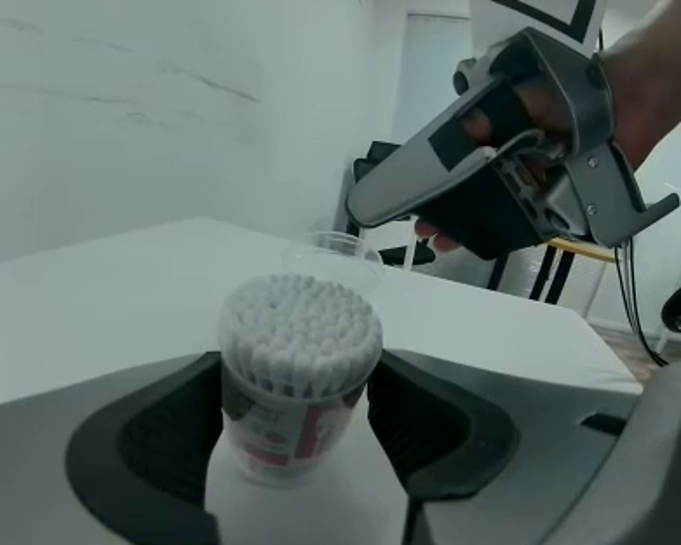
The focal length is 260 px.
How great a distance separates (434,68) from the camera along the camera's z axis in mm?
1766

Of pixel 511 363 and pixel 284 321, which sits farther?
pixel 511 363

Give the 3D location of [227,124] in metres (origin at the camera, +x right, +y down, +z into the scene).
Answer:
(-0.318, -0.422, 0.632)

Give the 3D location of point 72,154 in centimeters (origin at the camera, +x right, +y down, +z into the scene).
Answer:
(-45.5, -18.7, 28.0)

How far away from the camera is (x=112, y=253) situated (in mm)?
231

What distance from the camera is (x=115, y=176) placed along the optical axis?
1.245ft

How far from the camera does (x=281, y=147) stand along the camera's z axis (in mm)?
952

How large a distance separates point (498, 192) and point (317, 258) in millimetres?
241

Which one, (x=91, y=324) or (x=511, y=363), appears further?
(x=511, y=363)

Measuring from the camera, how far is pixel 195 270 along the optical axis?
25.2 cm

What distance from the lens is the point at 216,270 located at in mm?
262

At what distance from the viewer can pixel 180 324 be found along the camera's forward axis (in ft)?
0.587

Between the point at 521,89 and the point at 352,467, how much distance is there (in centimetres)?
18.9

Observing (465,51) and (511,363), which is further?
(465,51)

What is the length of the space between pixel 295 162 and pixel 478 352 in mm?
1099

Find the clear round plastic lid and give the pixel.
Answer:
[340,248]

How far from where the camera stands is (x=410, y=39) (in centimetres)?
169.4

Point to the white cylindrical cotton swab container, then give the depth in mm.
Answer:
(295, 376), 66 mm

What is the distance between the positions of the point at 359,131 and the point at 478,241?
2083 millimetres
